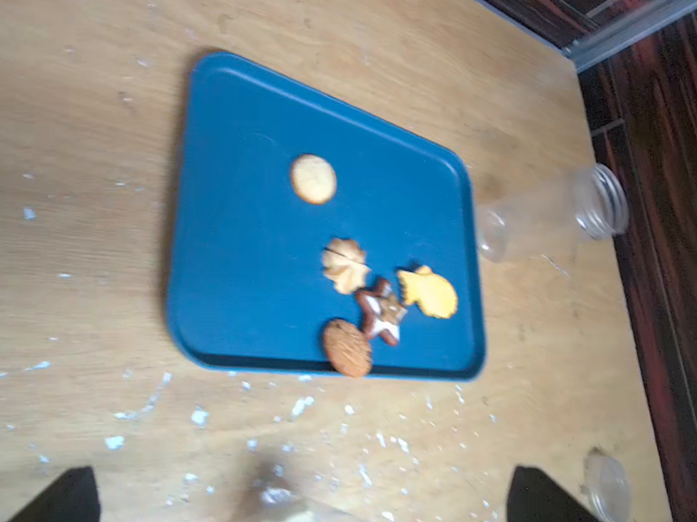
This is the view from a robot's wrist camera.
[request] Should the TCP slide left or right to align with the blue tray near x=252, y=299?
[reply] left
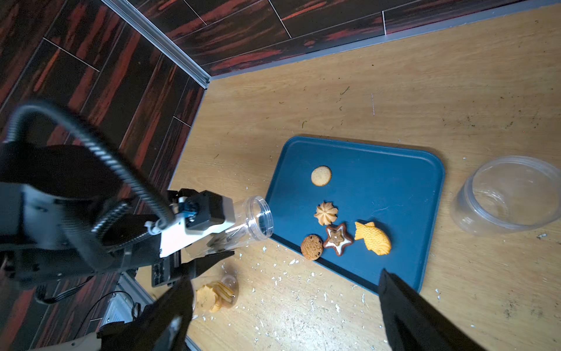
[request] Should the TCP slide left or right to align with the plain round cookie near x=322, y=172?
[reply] right
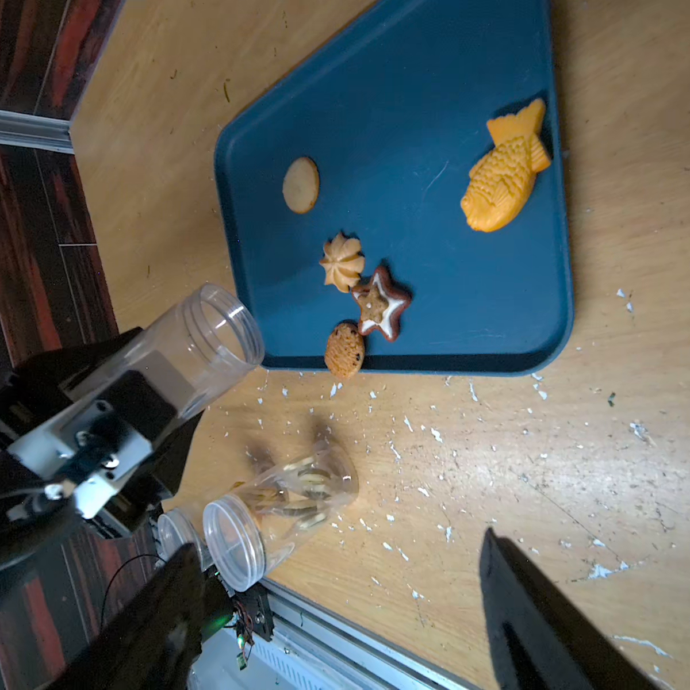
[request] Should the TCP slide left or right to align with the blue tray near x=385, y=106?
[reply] right
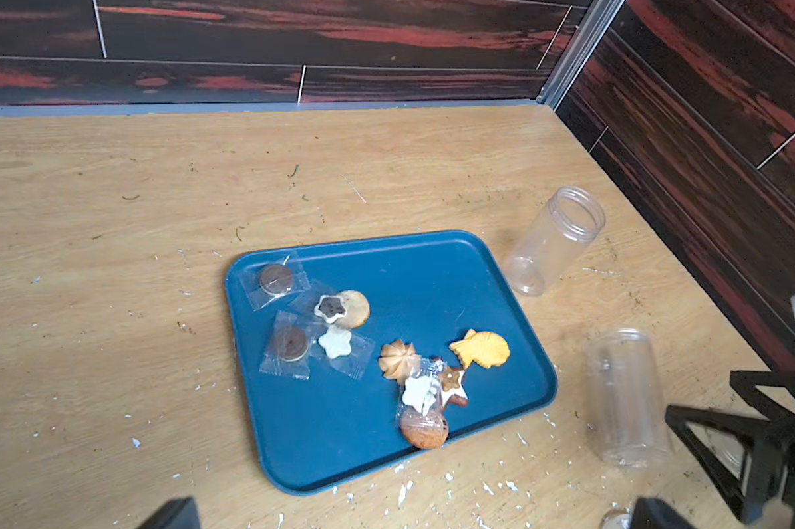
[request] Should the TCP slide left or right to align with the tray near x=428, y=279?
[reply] right
